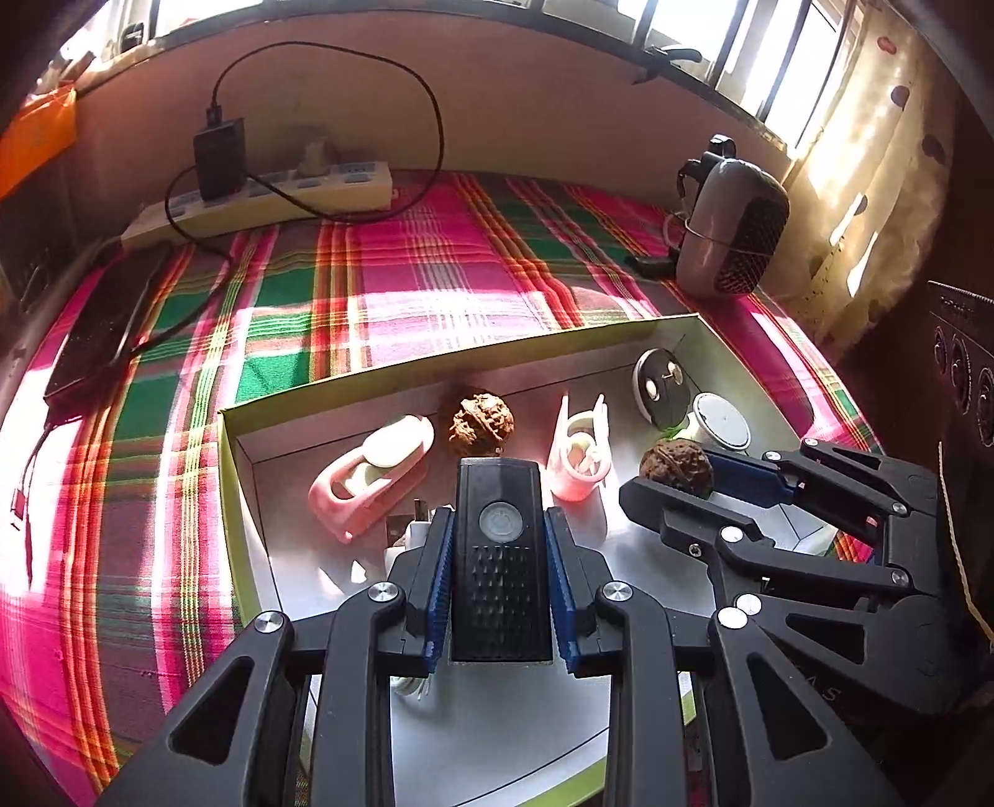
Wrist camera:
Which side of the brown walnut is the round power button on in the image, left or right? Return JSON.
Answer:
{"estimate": "left"}
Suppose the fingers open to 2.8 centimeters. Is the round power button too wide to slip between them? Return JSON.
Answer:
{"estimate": false}
